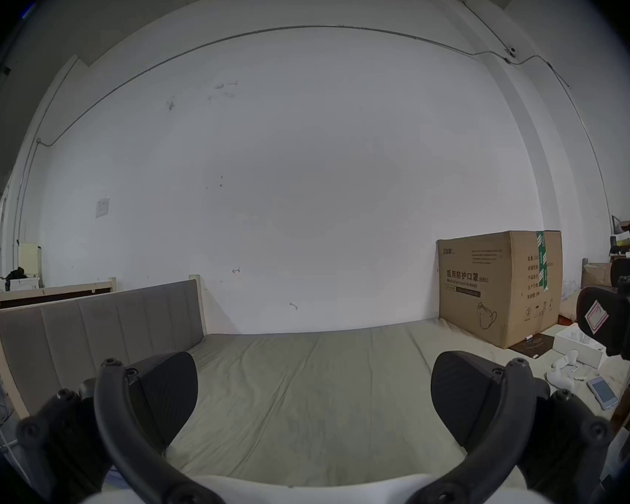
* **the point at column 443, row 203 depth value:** 1.21 metres
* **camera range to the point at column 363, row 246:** 1.21 metres
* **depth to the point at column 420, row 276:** 1.21 metres
